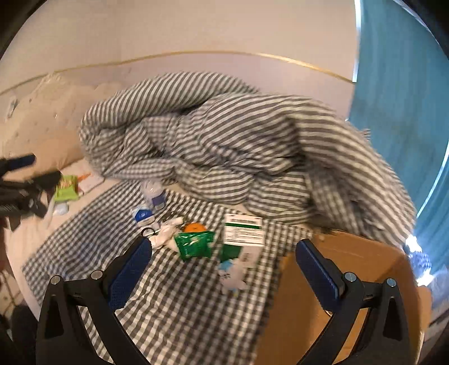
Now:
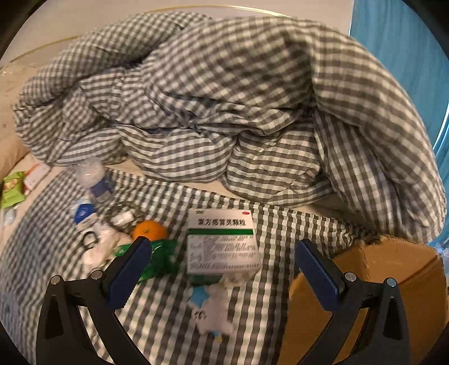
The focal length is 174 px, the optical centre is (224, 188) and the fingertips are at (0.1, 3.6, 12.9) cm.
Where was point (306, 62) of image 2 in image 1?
[296, 129]
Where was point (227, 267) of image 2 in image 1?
[245, 253]
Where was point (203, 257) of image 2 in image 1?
[230, 245]
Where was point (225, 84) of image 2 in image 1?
[249, 141]
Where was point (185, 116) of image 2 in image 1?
[223, 159]
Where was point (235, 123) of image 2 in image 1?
[255, 167]
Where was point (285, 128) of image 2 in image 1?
[287, 169]
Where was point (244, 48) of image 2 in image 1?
[261, 121]
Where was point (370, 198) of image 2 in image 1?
[340, 213]
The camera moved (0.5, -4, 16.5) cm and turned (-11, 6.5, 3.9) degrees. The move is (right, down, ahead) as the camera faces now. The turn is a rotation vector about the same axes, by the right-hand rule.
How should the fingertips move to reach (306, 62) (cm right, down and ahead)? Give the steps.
In image 1: (296, 129)
Lens distortion: too large to triangulate
Estimated depth ~ 16.2 cm
Right of the camera ~ 10.6 cm
Down from the camera ~ -16.2 cm
Offset = (right, down, depth) - fingertips = (10.6, -16.2, 16.2) - (0.1, 3.6, 12.9) = (10.5, -19.8, 3.3) cm
Between the fingers? no
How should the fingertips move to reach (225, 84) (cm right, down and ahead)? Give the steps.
In image 1: (249, 141)
Lens distortion: too large to triangulate
Estimated depth ~ 23.0 cm
Right of the camera ~ 0.1 cm
Down from the camera ~ -15.7 cm
Offset = (right, down, depth) - fingertips = (0.1, -15.7, 23.0) - (0.1, 3.6, 12.9) = (0.0, -19.3, 10.1) cm
Between the fingers? no
